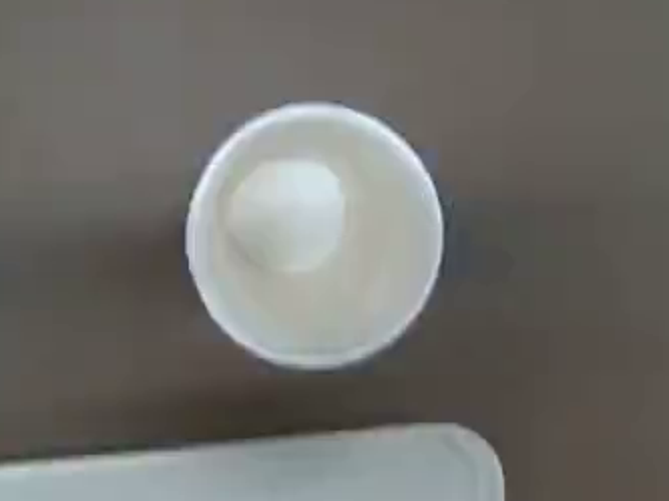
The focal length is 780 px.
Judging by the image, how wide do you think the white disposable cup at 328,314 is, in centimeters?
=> 7.7 cm.
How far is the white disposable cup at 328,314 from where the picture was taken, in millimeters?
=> 276 mm.
